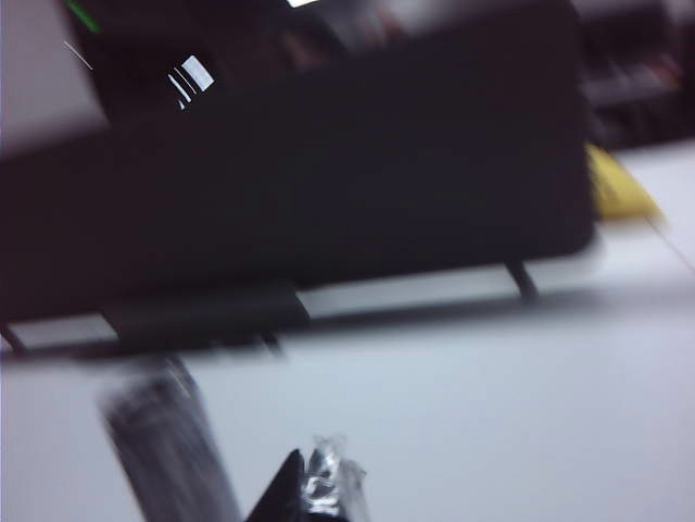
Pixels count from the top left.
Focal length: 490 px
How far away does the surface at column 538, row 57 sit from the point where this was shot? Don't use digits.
five hundred sixty-five millimetres

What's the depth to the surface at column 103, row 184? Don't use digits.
seven hundred eighty-five millimetres

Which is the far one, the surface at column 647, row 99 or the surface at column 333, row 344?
the surface at column 647, row 99

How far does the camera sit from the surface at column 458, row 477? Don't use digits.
three hundred seventy-six millimetres

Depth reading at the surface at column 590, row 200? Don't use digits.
six hundred thirteen millimetres

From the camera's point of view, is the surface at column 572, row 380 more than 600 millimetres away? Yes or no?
no

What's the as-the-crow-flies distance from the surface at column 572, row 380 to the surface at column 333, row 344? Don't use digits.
two hundred ninety-one millimetres

